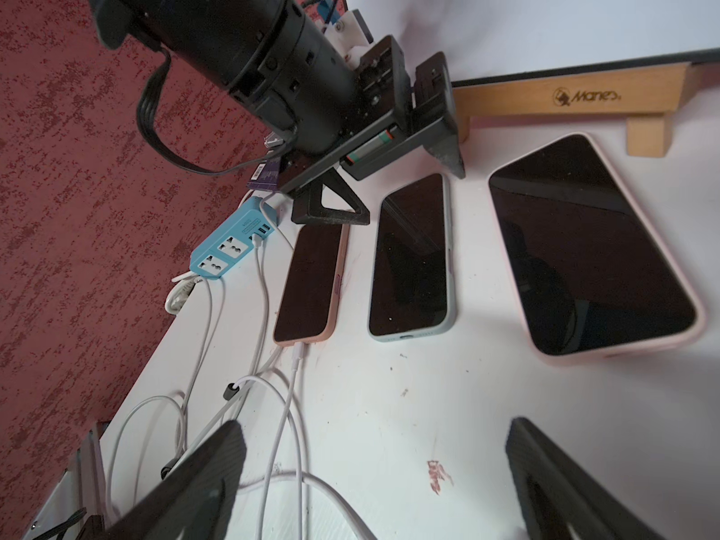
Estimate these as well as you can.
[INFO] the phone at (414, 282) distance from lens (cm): 23.9
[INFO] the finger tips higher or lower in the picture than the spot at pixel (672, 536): higher
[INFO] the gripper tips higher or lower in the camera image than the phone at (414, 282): lower
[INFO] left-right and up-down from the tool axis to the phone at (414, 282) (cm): 3.2 right, 2.9 down
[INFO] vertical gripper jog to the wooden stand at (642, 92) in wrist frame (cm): 9.3 up
